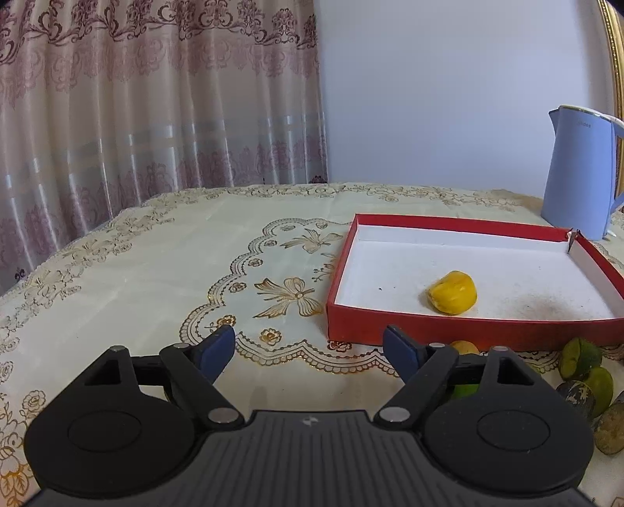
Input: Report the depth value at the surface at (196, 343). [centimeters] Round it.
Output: 21
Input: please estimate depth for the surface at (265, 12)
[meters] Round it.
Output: 0.88
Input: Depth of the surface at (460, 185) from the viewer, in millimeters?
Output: 1039
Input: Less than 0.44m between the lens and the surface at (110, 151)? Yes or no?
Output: No.
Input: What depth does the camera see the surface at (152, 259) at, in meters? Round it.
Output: 0.35
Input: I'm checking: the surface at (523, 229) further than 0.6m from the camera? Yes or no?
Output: No.
